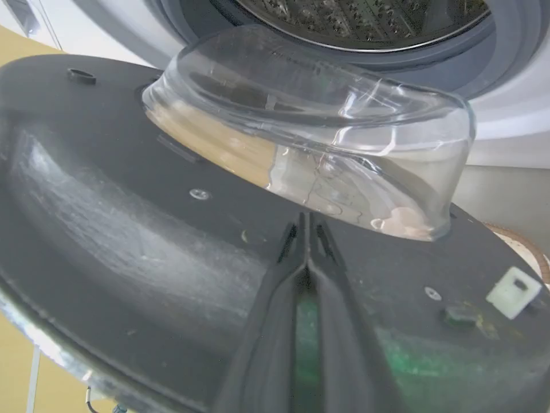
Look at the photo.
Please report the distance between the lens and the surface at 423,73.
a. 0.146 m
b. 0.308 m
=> b
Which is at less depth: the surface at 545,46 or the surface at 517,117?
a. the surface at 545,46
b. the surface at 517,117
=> a
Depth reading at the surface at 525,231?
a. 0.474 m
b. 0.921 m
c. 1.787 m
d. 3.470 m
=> a
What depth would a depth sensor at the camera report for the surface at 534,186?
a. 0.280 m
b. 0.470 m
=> b
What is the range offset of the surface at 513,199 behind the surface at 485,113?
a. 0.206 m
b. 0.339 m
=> a
